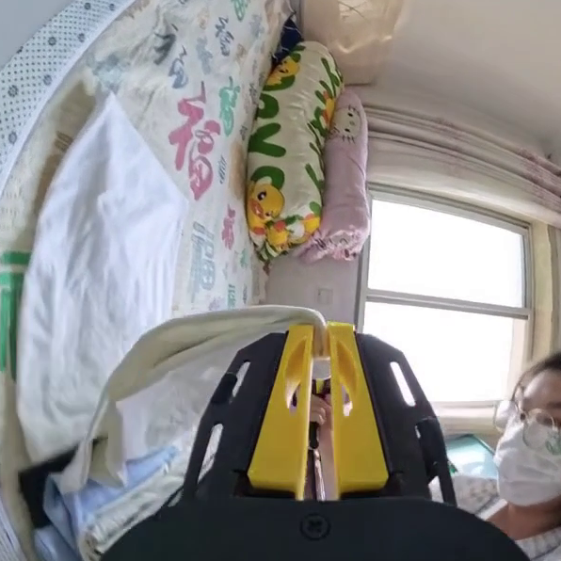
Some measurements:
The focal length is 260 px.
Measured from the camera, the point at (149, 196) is 0.37m away.
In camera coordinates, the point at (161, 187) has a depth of 0.40m.
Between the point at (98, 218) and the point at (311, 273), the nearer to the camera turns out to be the point at (98, 218).
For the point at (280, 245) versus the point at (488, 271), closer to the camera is the point at (280, 245).
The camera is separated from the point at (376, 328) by 1.83m.
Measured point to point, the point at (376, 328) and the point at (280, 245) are 1.02m apart.
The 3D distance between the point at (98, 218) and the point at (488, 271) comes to 2.56m.
